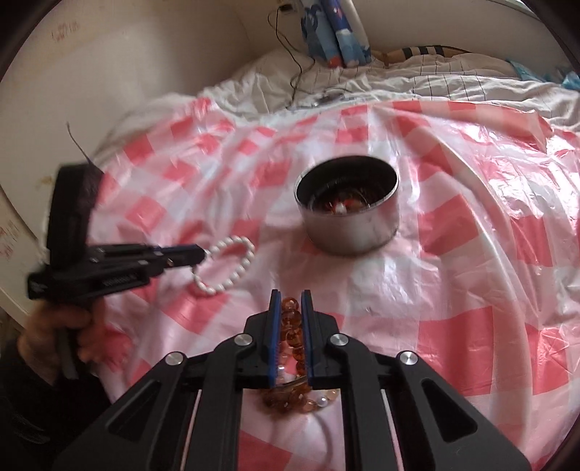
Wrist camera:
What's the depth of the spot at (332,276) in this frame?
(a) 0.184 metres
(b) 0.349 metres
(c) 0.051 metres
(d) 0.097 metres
(a)
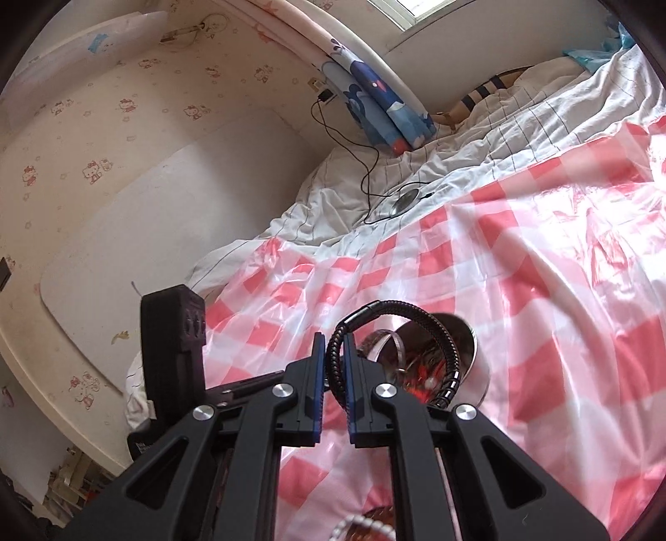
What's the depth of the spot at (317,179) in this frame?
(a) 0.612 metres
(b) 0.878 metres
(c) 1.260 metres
(b)
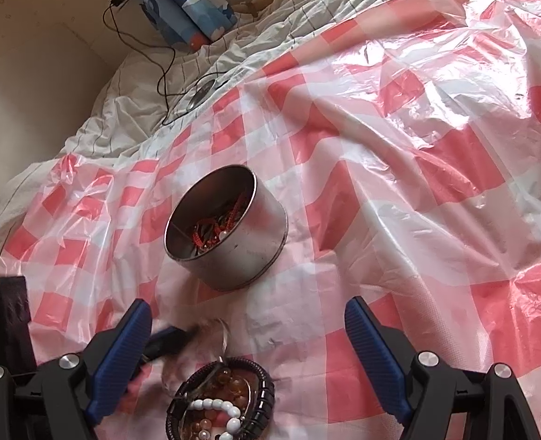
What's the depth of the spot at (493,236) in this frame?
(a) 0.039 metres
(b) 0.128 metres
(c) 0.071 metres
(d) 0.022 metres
(b)
